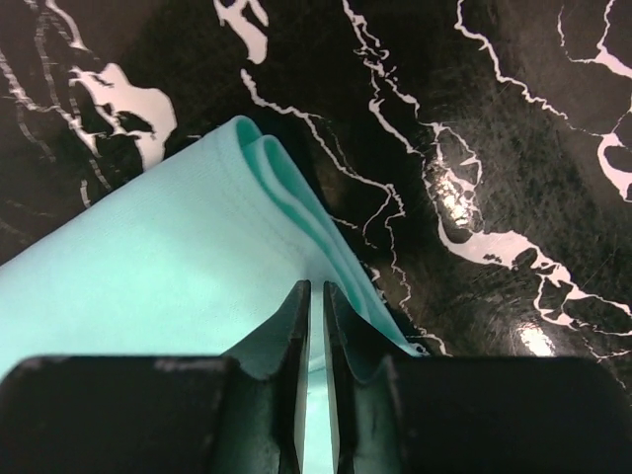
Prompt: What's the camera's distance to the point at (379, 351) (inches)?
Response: 3.3 inches

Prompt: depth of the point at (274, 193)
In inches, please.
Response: 5.5 inches

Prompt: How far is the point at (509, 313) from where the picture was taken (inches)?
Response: 6.0 inches

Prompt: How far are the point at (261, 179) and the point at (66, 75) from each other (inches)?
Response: 3.1 inches

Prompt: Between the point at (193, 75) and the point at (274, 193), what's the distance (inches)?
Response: 1.9 inches

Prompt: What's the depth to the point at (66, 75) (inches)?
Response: 5.4 inches

